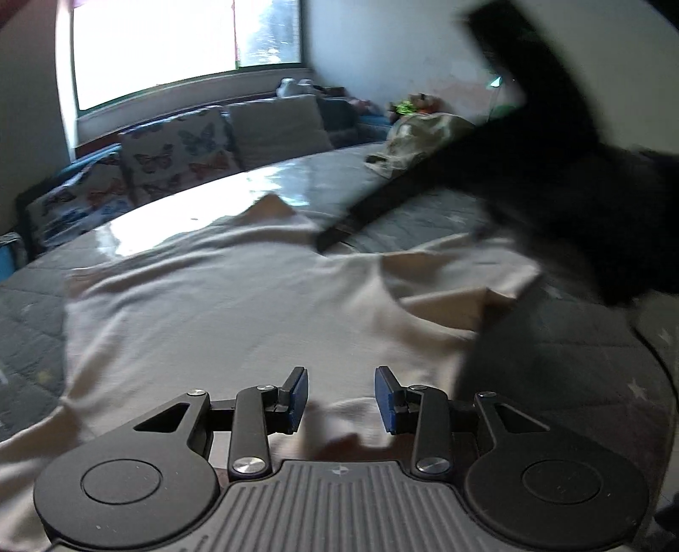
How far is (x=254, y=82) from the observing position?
213.9 cm

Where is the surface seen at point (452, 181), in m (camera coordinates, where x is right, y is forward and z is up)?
(0.049, 0.128, 0.052)

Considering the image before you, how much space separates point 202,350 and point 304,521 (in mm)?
185

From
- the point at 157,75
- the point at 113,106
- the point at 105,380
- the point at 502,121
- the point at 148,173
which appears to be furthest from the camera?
the point at 157,75

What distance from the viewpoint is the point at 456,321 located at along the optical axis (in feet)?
0.69

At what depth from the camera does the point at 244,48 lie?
2001mm

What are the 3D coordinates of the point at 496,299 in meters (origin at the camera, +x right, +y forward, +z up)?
(0.120, 0.228, -0.001)

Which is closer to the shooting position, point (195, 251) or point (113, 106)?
point (195, 251)

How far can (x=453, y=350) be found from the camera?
184mm

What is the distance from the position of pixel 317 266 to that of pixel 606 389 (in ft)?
0.86

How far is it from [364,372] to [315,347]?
0.04 meters

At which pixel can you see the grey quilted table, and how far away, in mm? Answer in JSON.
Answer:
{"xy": [564, 374], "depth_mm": 177}

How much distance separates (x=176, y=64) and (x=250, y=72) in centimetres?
65.6

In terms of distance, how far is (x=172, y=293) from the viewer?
0.26 meters

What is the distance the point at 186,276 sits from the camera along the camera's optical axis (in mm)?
278

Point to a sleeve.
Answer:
[458, 288]

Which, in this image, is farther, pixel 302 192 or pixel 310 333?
pixel 302 192

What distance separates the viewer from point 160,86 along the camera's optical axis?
5.721 feet

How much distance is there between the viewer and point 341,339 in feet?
0.70
